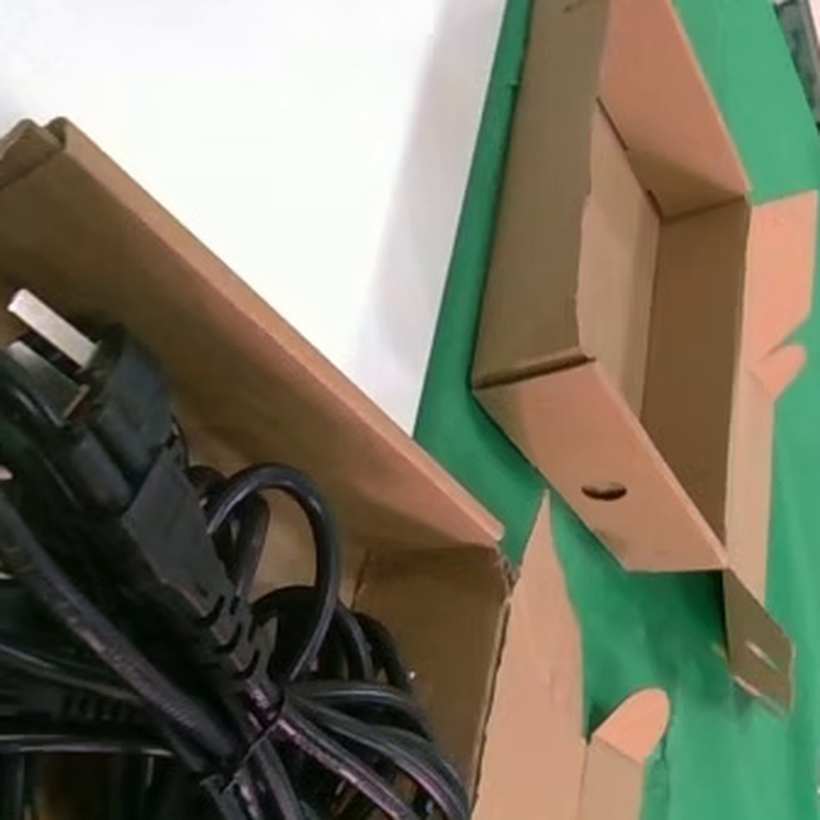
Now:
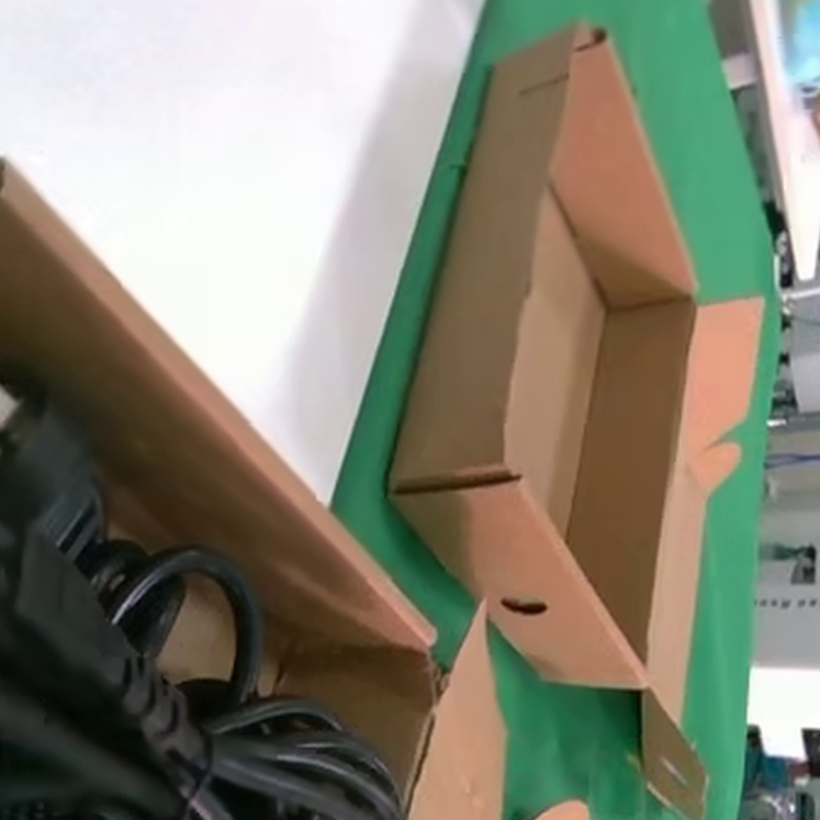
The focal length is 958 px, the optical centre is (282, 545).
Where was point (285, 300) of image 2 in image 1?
[366, 216]
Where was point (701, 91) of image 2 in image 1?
[743, 3]
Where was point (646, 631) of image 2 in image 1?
[722, 512]
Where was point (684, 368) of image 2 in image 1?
[742, 266]
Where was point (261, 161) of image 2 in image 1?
[334, 91]
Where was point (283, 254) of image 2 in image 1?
[360, 174]
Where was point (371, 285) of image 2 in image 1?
[439, 201]
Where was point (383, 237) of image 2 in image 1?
[447, 156]
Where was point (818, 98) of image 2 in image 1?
out of view
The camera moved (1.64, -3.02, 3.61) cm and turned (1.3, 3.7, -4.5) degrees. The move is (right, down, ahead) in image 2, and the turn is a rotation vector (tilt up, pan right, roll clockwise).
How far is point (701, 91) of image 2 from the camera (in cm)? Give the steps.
Match in image 1: (743, 3)
Lens distortion: too large to triangulate
Depth ≈ 76.7 cm
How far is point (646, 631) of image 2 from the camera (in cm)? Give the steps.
Match in image 1: (722, 512)
Lens distortion: small
Corrected for the turn = (722, 512) rotated by (-1.3, -3.7, 4.5) degrees = (649, 566)
Shift in y = 566 - 631 = -65 px
Pixels from centre = 566 - 545 = 21 px
Depth = (focal length * move down - pixels from centre * move ahead) / shift = (958 * (-3.02) - 21 * 3.61) / (-65) = (-2893.16 - 75.81) / (-65) = -2968.97 / (-65) = 45.7 cm
